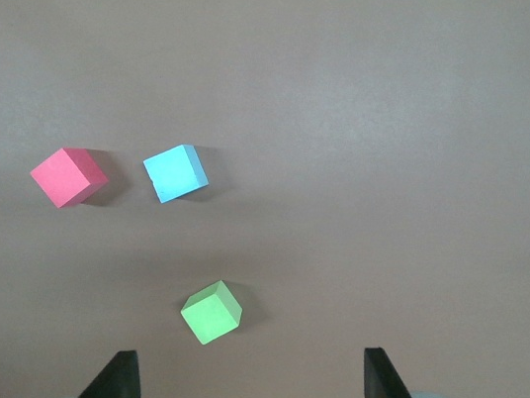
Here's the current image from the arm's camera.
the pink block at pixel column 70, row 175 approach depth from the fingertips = 35.5 cm.
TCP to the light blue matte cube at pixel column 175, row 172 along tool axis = 35.2 cm.
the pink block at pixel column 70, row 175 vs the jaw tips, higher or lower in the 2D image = Higher.
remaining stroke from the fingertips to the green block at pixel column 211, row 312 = 35.8 cm.
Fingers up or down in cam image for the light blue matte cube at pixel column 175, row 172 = Up.
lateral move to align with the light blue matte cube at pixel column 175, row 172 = Left by 12.1 cm.
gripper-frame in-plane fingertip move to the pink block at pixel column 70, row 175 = Left by 26.2 cm; up by 7.1 cm.
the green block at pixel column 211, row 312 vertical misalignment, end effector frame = Down by 11.9 cm.
